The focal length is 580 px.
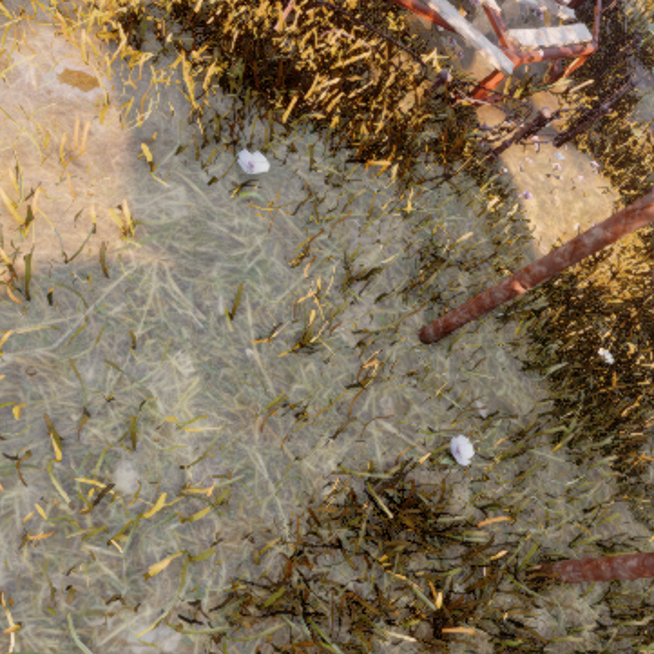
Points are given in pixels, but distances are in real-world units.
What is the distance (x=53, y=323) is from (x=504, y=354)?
157 inches

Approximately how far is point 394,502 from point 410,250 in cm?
255

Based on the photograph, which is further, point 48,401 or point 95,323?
point 95,323

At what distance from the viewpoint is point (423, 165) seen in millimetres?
6345

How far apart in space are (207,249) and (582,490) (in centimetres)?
403

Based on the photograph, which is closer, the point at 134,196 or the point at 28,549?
the point at 28,549

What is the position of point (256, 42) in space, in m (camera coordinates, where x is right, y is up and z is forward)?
(-0.68, 2.77, 5.66)

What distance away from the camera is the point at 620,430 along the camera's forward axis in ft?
21.9

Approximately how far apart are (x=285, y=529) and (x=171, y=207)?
8.29 feet

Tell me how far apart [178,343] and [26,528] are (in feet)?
4.61

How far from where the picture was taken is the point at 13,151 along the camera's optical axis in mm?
3821

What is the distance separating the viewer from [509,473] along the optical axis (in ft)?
16.0

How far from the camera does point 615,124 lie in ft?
40.3

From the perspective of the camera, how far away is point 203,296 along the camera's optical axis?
424 cm

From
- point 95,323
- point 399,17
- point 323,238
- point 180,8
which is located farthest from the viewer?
point 399,17

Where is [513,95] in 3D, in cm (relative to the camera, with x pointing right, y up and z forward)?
(325, 403, 995)

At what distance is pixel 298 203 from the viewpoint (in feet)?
16.6

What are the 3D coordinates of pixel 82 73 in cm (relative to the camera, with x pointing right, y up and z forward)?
(-193, 202, 468)

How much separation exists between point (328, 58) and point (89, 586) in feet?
17.7

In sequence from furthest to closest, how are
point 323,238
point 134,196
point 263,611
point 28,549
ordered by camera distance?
point 323,238, point 134,196, point 263,611, point 28,549

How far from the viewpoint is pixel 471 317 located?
461cm

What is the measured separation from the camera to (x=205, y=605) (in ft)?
10.9

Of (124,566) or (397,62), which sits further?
(397,62)
